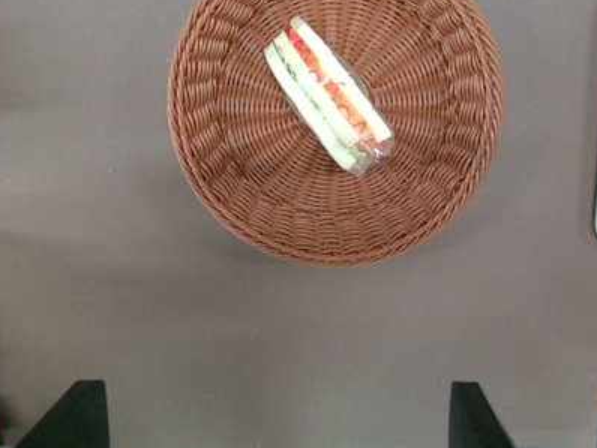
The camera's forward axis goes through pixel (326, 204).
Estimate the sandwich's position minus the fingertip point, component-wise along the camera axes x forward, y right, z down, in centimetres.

(30.2, 1.3, -14.0)

